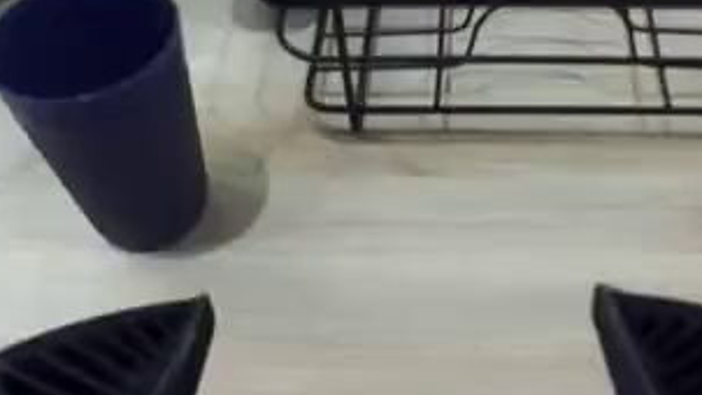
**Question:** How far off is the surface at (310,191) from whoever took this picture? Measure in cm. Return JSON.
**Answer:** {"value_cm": 41.0}

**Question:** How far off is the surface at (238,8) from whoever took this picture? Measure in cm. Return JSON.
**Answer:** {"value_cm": 50.8}

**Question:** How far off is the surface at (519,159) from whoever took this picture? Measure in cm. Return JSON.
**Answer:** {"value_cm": 41.2}

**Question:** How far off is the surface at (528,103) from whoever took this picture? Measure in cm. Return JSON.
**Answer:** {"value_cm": 43.5}

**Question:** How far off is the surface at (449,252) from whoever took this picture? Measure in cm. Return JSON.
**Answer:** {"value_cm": 37.9}

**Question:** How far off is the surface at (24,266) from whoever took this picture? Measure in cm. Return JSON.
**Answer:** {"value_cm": 39.6}

